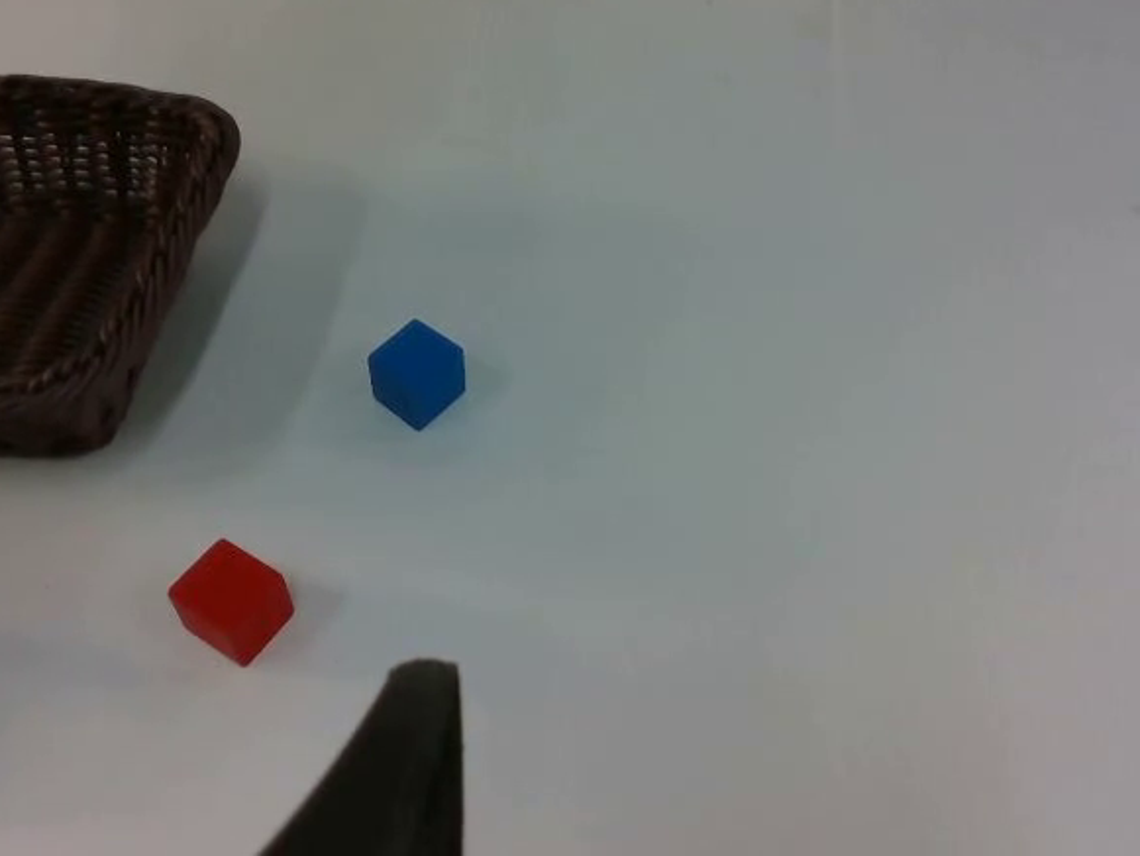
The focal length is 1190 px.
Can the hand, opened 90 mm, get around the small blue cube at (x=416, y=375)?
yes
What depth does the camera see the small blue cube at (x=416, y=375) at?
around 491 mm
How far is the red cube at (x=232, y=601) from me, looking through this camera?
around 423 mm
